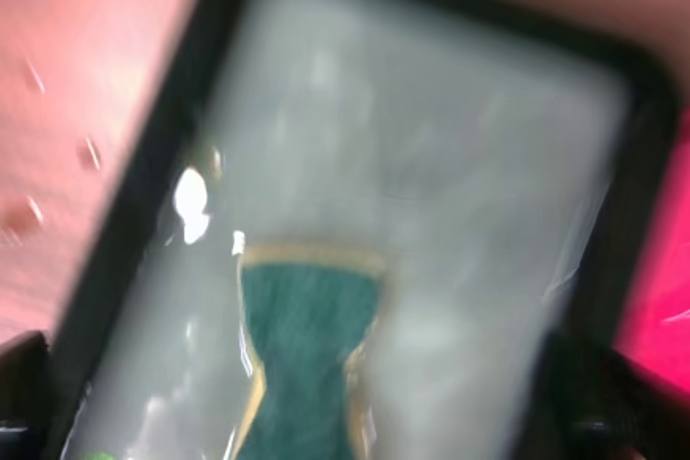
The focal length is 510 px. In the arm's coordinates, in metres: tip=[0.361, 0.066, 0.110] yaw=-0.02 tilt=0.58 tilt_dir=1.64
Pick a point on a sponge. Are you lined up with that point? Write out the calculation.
Sponge: at (306, 342)
Where the gripper would land: (316, 292)
Gap right in the picture ~ -0.004 m
Gap up in the picture ~ -0.021 m
Picture right, in the arm's axes = (cos(yaw), sin(yaw)) = (cos(-0.02), sin(-0.02)) = (1.000, -0.020)
Picture up, in the arm's axes = (-sin(yaw), cos(yaw)) = (0.020, 1.000)
Move = gap right * picture right + gap up * picture up = -0.004 * (1.000, -0.020) + (-0.021) * (0.020, 1.000) = (-0.004, -0.021) m
Goal = tip + move = (0.361, 0.066) + (-0.004, -0.021) = (0.357, 0.045) m
Length of the move = sqrt((-0.004)**2 + (-0.021)**2) = 0.021 m
Lined up (within 0.02 m)? 0.021 >= 0.02, so no
